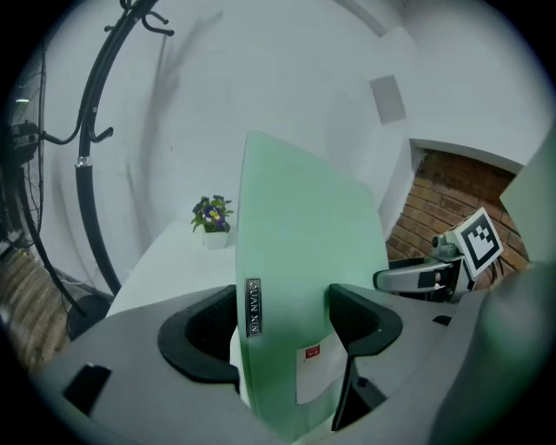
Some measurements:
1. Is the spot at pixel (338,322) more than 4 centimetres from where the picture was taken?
yes
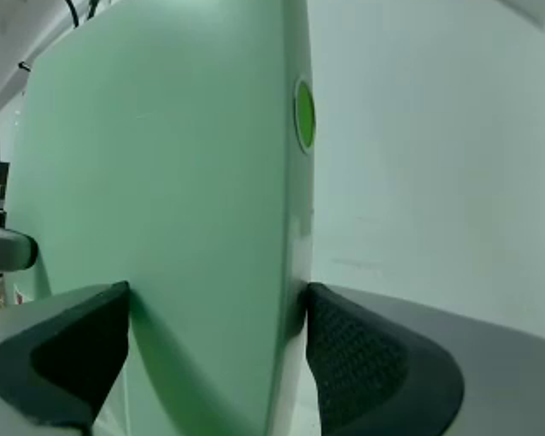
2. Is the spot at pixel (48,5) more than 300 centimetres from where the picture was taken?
no
